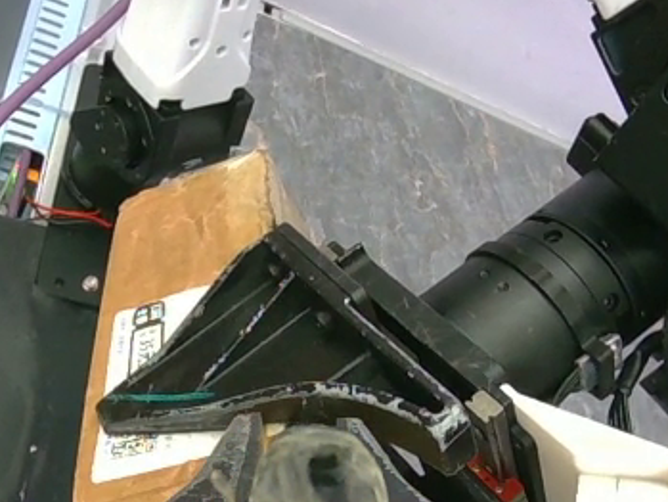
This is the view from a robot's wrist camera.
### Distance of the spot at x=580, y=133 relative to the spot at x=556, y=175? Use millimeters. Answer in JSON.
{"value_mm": 629}

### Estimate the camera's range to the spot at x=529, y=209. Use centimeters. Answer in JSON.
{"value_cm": 80.5}

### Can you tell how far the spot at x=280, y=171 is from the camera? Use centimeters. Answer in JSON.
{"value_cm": 65.0}

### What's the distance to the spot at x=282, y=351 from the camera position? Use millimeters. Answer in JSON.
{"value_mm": 218}

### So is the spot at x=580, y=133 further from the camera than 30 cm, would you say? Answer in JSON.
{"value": false}

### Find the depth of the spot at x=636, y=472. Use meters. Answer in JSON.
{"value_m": 0.180}

